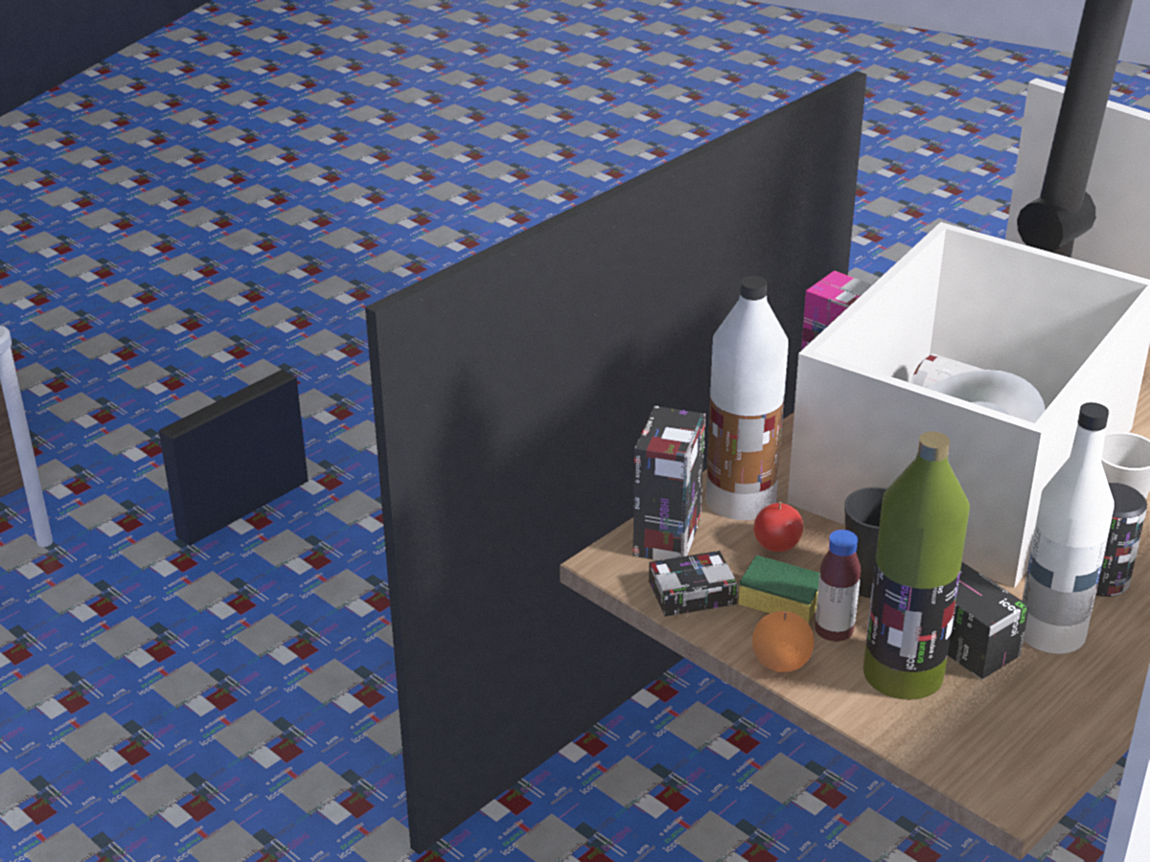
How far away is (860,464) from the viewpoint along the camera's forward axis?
2.089m

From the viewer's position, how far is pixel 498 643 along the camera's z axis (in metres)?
2.594

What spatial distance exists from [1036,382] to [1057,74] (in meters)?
3.055

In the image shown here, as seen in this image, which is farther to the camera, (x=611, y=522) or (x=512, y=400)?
(x=611, y=522)

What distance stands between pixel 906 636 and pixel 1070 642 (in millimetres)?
227

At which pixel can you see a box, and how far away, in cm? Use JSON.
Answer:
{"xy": [693, 583], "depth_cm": 200.8}

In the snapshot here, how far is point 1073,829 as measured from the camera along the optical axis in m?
2.696

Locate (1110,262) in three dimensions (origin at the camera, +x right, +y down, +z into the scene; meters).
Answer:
(0.775, -0.243, 2.533)

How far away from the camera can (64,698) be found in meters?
2.951

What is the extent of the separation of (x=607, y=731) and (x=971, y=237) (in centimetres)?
105.5

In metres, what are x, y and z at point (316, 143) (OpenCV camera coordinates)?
(-0.704, -0.785, 4.769)

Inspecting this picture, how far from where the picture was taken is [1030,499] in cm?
197.6

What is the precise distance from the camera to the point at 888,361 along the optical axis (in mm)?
2298

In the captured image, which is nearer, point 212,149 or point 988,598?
point 988,598

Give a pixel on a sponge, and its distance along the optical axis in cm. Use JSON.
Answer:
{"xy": [779, 588], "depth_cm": 199.2}

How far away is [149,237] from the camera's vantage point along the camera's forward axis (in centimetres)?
432.3

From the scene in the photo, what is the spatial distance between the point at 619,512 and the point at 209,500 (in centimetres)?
95.4

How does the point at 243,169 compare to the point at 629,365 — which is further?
the point at 243,169

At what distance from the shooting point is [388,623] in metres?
3.109
